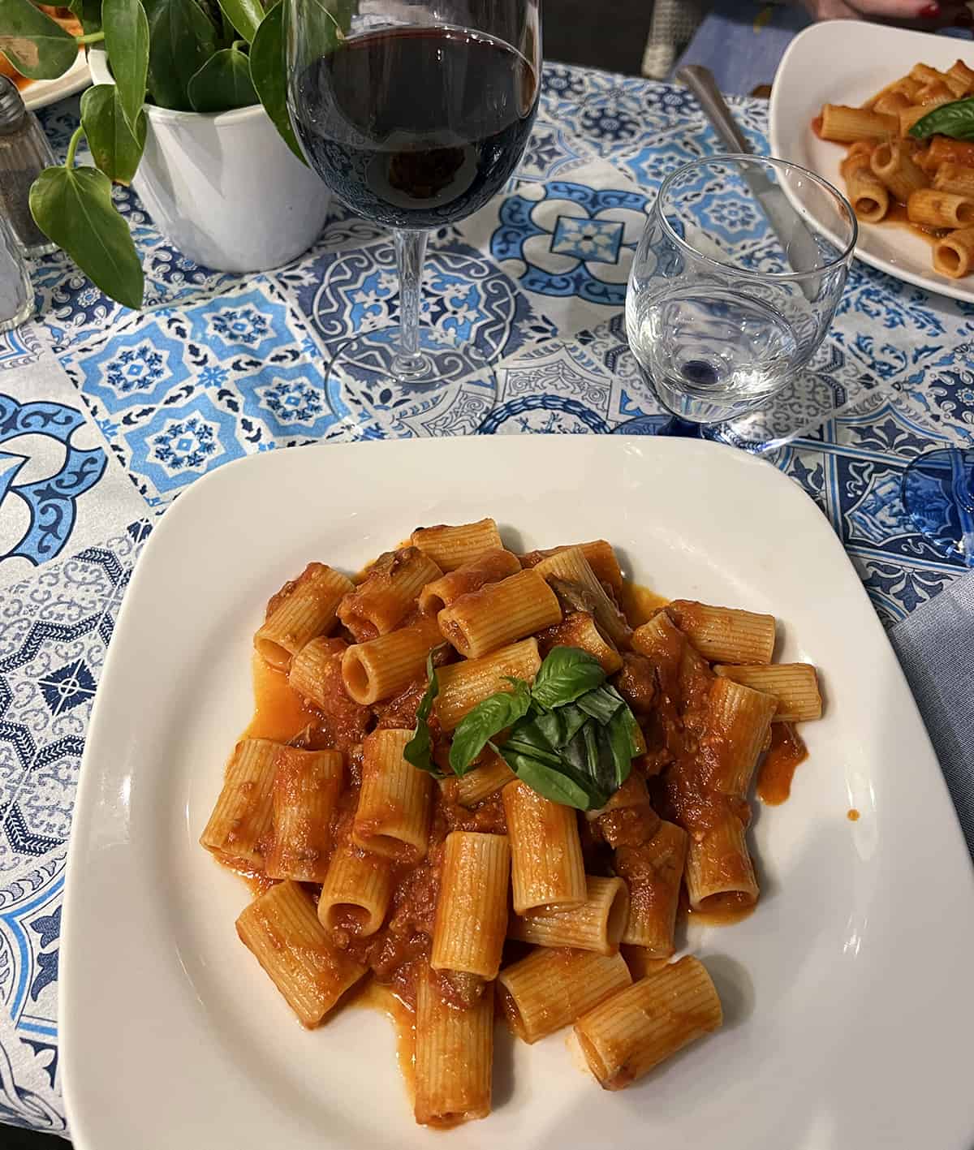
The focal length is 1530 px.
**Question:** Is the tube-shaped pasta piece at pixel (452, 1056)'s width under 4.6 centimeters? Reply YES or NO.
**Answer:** YES.

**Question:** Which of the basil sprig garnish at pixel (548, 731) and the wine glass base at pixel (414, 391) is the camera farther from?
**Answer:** The wine glass base.

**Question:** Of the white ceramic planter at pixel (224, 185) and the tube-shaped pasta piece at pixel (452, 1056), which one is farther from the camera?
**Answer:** The white ceramic planter.

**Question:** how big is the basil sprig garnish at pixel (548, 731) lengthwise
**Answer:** 6.5 centimeters.

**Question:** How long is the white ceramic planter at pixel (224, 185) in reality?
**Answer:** 11.0 centimeters.

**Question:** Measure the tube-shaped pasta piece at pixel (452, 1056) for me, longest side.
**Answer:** 4.4 centimeters.

